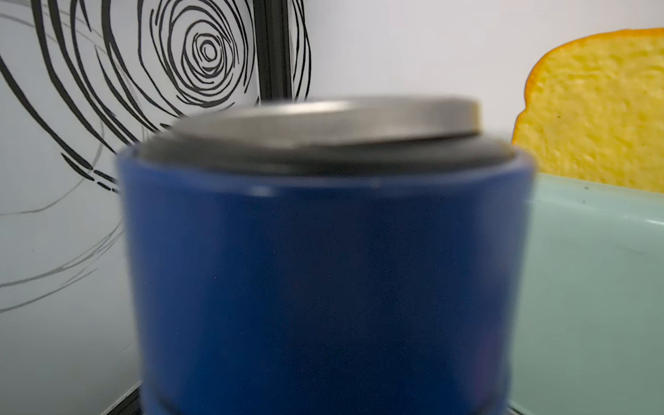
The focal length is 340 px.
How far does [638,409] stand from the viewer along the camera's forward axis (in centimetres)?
19.0

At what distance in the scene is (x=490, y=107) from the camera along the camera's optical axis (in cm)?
32.6

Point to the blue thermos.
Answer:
(323,280)

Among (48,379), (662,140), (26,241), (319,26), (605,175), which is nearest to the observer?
(662,140)

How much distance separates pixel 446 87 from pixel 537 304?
21.1 cm

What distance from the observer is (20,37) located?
0.672 ft

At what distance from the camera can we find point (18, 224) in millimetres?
223

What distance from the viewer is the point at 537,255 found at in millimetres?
210

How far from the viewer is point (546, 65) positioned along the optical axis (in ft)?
0.678

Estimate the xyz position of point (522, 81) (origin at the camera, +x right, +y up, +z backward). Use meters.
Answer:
(0.174, 0.109, -0.307)

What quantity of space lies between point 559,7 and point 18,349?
48.6cm

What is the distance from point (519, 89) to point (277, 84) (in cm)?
26.0

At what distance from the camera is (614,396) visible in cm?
19.7

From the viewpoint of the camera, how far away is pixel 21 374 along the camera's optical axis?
24.2cm

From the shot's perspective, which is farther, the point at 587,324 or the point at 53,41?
the point at 53,41

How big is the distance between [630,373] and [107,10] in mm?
407

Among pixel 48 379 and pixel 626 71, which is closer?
pixel 626 71

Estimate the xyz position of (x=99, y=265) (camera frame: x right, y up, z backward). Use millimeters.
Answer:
(-195, -45, -277)
